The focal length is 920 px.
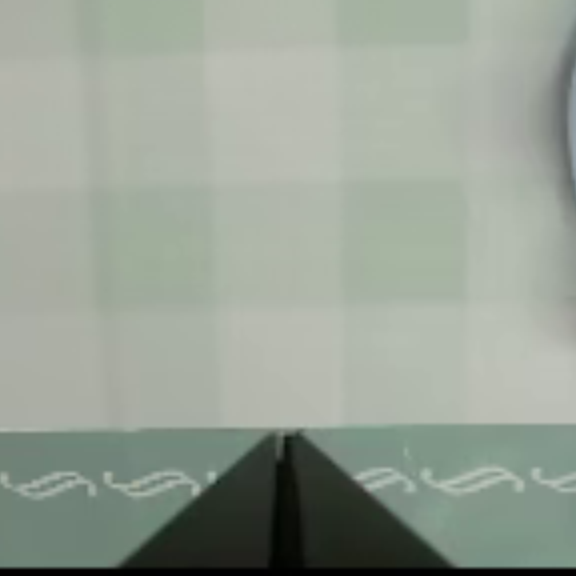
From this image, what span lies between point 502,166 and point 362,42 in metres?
0.06

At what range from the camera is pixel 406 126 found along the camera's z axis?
0.935ft

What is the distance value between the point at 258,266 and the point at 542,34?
0.368 feet

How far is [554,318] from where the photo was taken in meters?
0.29

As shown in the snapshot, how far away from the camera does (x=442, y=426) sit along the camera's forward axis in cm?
30.4

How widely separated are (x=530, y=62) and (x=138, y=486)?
0.19 metres

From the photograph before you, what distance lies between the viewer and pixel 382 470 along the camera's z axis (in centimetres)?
30.7

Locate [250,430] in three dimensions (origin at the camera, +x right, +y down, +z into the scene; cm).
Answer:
(-1.3, 4.7, 30.6)

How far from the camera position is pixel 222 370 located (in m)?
0.30

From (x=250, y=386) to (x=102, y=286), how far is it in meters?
0.06

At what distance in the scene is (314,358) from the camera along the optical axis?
30.0cm

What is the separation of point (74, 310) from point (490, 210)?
0.453 ft

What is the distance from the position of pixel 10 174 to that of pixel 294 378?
11.3 centimetres

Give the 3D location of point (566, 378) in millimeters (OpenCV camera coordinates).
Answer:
(90, 29, 299)

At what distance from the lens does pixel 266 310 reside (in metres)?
0.30

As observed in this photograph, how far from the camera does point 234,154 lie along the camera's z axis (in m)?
0.29

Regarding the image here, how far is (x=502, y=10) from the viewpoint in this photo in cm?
27.7

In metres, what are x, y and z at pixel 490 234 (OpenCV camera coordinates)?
(0.064, -0.017, 0.291)
